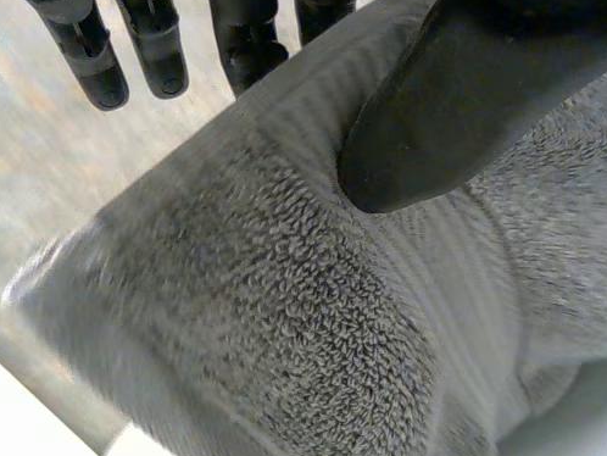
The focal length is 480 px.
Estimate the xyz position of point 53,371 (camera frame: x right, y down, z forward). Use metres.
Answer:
(-0.354, 0.203, 0.674)

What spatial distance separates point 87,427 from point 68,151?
1.300ft

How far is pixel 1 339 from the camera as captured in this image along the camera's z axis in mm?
653

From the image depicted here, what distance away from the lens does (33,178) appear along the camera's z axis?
0.653 metres

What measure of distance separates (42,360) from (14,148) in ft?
0.968

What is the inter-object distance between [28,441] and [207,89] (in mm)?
526

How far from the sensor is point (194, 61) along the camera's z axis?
27.85 inches

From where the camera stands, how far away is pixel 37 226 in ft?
2.159

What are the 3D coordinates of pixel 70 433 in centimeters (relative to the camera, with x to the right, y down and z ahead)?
(-32.8, 28.9, 66.9)

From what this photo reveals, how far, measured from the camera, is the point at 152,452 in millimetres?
578

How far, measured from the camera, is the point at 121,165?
27.00 inches

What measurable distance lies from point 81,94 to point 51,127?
6.0 cm

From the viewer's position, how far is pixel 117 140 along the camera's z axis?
0.683 meters

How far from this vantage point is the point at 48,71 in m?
0.651

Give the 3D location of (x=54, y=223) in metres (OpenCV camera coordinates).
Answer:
(-0.345, -0.006, 0.664)

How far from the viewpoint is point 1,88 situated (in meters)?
0.636

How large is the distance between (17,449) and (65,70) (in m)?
0.490
